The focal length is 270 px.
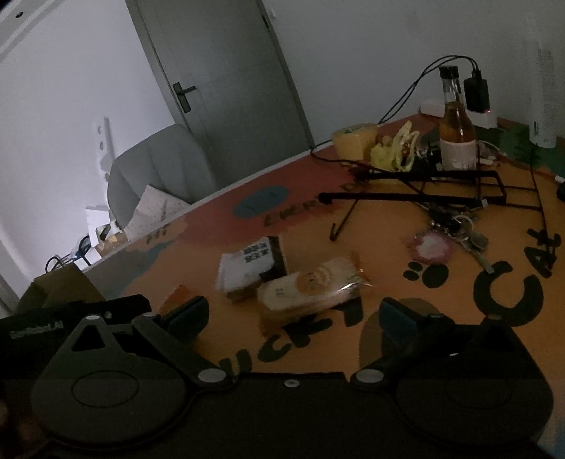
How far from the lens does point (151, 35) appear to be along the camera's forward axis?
1318 millimetres

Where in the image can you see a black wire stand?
[421, 191]

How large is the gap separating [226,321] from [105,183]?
1965 millimetres

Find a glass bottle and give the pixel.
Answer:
(457,130)

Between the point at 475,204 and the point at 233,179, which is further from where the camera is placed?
the point at 233,179

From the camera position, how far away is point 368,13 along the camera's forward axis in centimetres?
65.3

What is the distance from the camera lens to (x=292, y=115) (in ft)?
6.154

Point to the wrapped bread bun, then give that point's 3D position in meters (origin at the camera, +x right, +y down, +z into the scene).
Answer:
(313, 288), at (0.024, 0.047, 0.210)

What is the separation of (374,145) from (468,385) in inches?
15.89

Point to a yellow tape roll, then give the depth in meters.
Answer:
(356,141), 0.392 meters

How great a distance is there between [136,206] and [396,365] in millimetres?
1125

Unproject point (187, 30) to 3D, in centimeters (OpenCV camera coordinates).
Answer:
(-66.2, -136.3, 137.7)

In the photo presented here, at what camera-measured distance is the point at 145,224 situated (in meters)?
0.971

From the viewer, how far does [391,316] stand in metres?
0.106

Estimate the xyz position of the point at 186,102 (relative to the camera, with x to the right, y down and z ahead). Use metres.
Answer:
(-0.669, -0.877, 1.624)

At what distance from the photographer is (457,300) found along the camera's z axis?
0.562 feet

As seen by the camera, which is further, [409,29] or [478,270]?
[409,29]

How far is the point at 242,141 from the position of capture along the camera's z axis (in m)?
1.875

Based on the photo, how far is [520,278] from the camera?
0.154 meters

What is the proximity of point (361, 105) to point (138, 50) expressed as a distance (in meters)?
1.540

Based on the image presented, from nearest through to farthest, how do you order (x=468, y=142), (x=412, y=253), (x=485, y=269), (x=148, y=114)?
1. (x=485, y=269)
2. (x=412, y=253)
3. (x=468, y=142)
4. (x=148, y=114)
